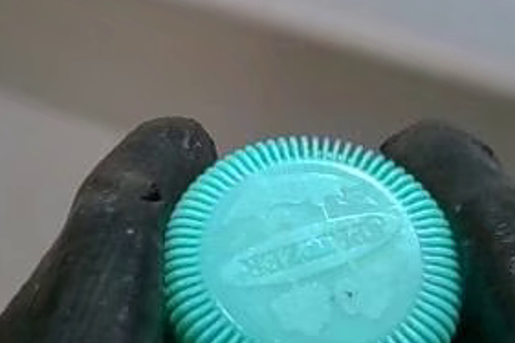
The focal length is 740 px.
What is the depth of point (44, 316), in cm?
6.3
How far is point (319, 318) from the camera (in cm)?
7.0
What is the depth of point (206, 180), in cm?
8.0
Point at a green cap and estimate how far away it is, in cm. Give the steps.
Pixel: (312, 285)
Opposite edges: (167, 298), (459, 298)
Size in pixels = 459 - 167 = 292 px
Physical size ≈ 2.9 cm
Distance from the camera = focal length * physical size / size in pixels = 740 * 2.9 / 292 = 7.3 cm
